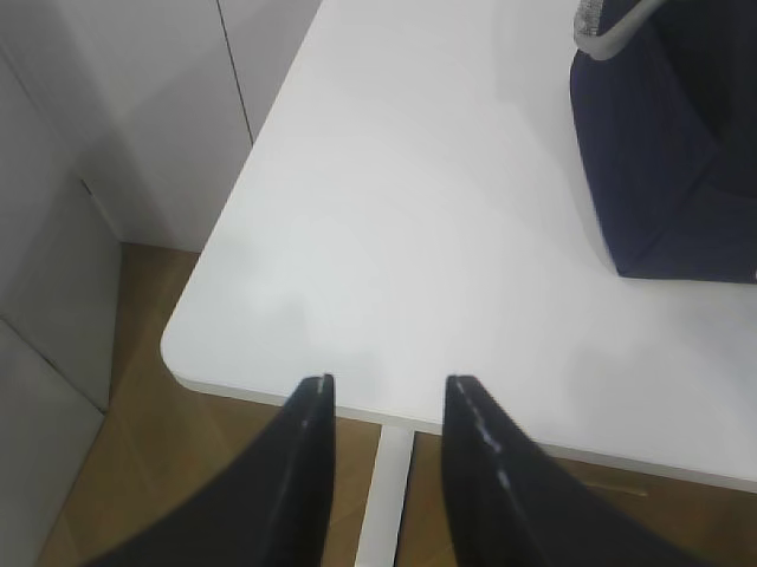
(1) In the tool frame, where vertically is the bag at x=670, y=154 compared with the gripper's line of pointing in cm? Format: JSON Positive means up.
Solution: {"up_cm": 1.8}
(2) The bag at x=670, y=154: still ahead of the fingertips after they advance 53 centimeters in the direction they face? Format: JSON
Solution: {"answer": false}
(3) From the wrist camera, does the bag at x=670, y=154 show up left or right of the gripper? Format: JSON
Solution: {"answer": "right"}
